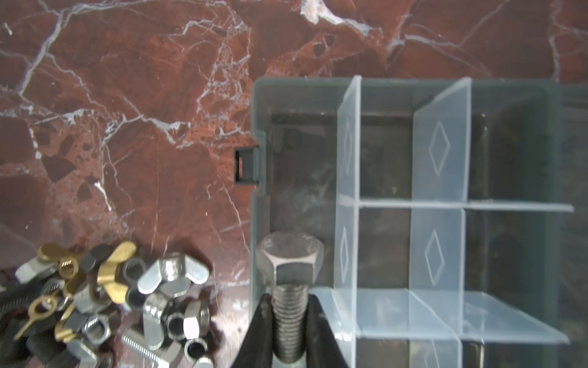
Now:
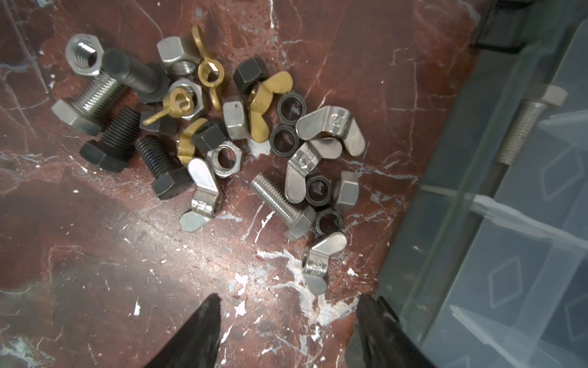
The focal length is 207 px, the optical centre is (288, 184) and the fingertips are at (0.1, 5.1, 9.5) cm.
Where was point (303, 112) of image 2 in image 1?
[143, 270]
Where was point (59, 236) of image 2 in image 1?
out of view
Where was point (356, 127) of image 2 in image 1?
[191, 262]
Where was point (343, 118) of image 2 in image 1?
[175, 264]
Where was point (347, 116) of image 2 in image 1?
[179, 261]
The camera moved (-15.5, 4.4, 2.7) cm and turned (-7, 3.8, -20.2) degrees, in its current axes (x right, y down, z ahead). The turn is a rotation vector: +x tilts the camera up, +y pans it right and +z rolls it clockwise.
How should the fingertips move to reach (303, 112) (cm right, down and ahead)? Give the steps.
Same point in image 1: (143, 270)
Lens distortion: small
Corrected for the turn = (143, 270) rotated by (7, -3.8, 20.2) degrees = (109, 188)
Parallax in x = 109 - 303 = -194 px
Pixels from centre = 109 - 288 = -179 px
Depth = (focal length × move right - pixels from centre × move ahead) / parallax = (207 × (-15.5) - (-179) × 2.7) / (-194) = (-3208.5 - (-483.3)) / (-194) = -2725.2 / (-194) = 14.0 cm
Right of the camera ≈ 1.0 cm
Down from the camera ≈ -4.6 cm
From the fingertips = (right, down, depth) - fingertips = (1.0, -4.6, 14.0) - (0.1, 5.1, 9.5) = (0.9, -9.7, 4.5) cm
Would closing now pinch that exact spot? no
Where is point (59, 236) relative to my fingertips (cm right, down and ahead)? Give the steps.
Same point in image 1: out of view, so can't triangulate
Depth by eye ≈ 15.8 cm
Right of the camera ≈ -17.5 cm
Down from the camera ≈ 3.7 cm
From the fingertips = (right, down, depth) - fingertips = (-17.5, 3.7, 15.8) - (0.1, 5.1, 9.5) = (-17.6, -1.4, 6.3) cm
Would closing now pinch that exact spot? no
